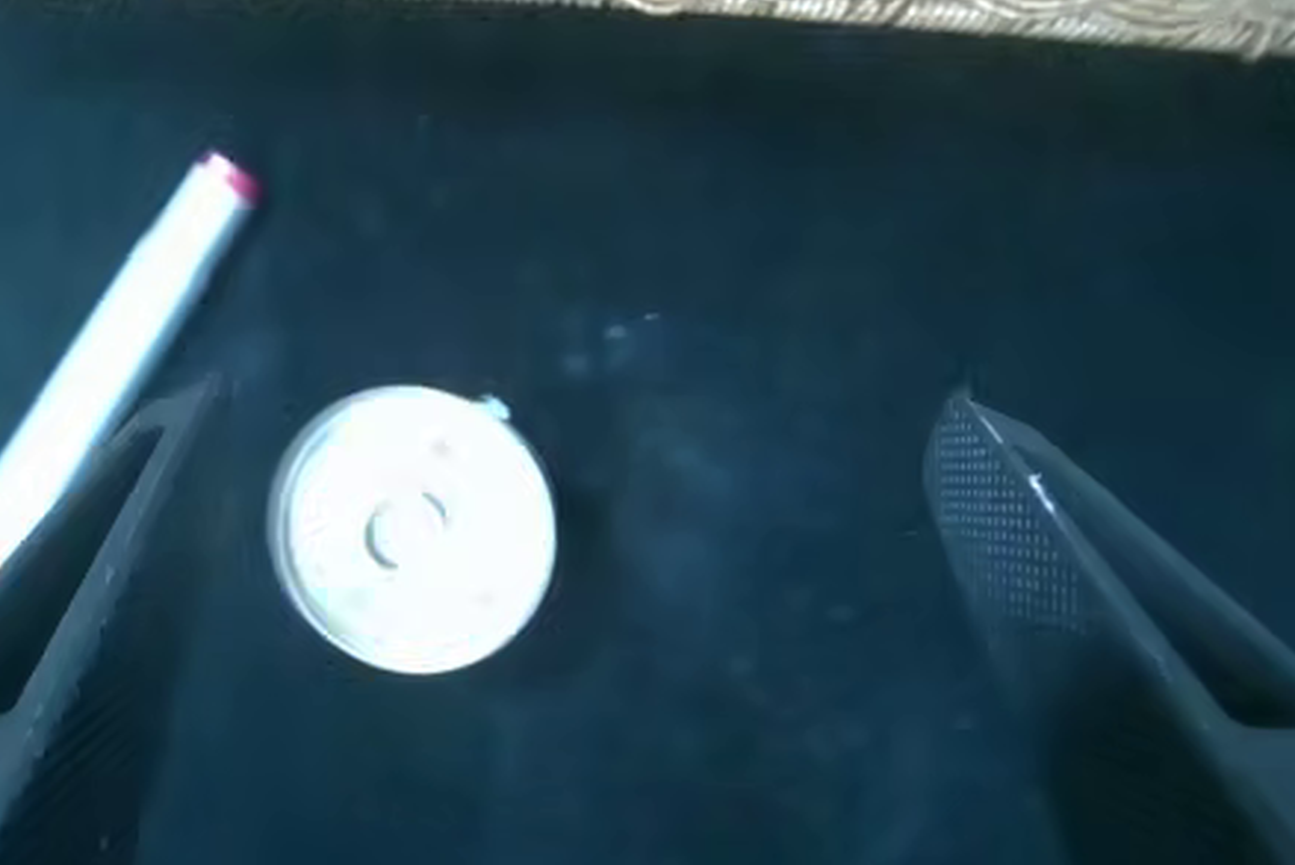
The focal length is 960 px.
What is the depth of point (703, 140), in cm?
24.0
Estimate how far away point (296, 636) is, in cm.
26.6
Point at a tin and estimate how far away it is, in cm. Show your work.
Location: (414, 526)
Edge pixels: (269, 529), (556, 529)
Size in the image = 556 - 269 = 287 px
Actual size ≈ 6.8 cm
Distance from the camera = focal length × actual size / size in the image = 960 × 6.8 / 287 = 22.7 cm
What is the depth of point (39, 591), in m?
0.093
